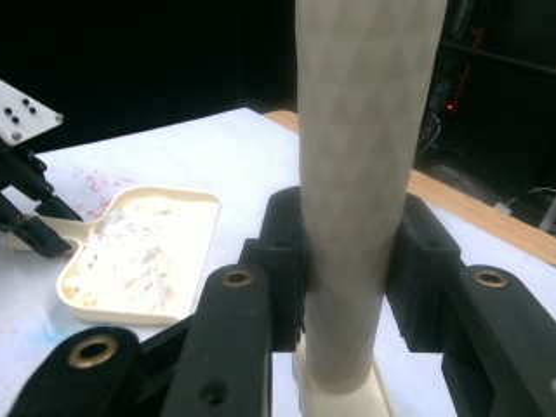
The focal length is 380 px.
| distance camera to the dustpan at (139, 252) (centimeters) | 35.3 |
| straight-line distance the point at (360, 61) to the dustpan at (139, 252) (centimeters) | 33.1 |
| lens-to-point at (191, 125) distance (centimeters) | 62.6 |
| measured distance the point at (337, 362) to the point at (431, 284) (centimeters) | 5.4 |
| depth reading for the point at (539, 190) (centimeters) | 153.5 |
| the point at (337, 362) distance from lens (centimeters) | 11.6 |
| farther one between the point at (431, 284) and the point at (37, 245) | point at (37, 245) |
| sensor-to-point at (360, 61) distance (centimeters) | 5.9 |
